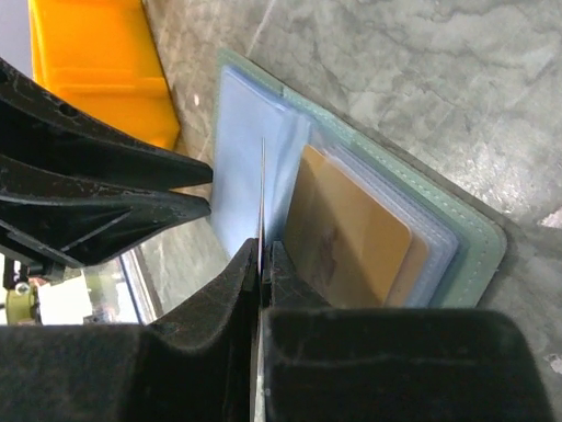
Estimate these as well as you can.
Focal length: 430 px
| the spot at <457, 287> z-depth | 11.1 cm. |
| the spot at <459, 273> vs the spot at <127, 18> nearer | The spot at <459, 273>. |
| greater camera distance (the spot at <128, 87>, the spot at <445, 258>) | The spot at <128, 87>. |
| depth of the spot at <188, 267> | 31.7 cm. |
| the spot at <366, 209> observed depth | 13.0 cm. |
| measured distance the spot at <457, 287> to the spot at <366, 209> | 3.4 cm. |
